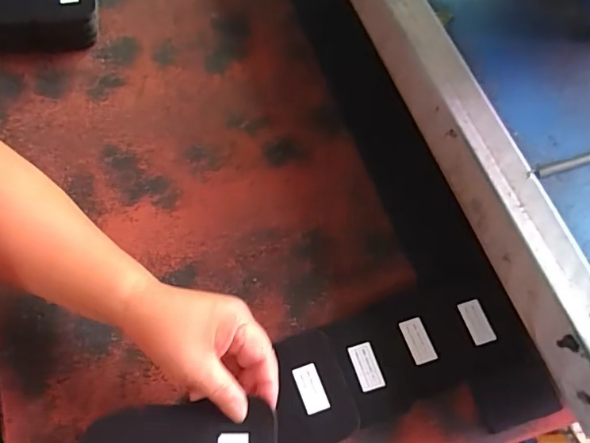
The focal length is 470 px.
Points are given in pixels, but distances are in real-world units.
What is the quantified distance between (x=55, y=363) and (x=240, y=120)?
12.76 inches

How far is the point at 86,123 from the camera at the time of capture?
0.529m

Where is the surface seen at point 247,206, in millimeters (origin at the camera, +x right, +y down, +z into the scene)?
(-52, -16, 507)

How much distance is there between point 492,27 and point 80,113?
424mm

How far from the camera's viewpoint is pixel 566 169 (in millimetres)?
400

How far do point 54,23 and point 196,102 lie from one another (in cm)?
18.1

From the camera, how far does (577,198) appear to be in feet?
1.286

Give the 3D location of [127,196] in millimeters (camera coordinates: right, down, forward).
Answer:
(-181, -27, 497)

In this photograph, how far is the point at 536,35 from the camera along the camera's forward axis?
465 millimetres

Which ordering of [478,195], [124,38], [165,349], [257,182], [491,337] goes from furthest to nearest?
[124,38] → [257,182] → [491,337] → [478,195] → [165,349]

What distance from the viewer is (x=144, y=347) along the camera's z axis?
1.058 feet

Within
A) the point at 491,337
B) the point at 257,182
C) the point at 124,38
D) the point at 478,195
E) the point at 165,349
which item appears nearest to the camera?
the point at 165,349

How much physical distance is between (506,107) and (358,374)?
0.833 ft

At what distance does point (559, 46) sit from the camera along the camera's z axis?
459mm

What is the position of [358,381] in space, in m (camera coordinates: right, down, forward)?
(0.056, 0.145, 0.429)

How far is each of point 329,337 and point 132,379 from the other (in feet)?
0.623

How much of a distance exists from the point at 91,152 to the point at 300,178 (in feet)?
0.767

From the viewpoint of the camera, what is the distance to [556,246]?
37.3cm

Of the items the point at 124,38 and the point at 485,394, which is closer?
the point at 485,394

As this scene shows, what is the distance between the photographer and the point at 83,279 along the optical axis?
12.99 inches

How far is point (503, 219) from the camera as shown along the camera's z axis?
393 mm

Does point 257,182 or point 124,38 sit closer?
point 257,182

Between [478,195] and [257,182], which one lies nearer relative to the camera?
[478,195]
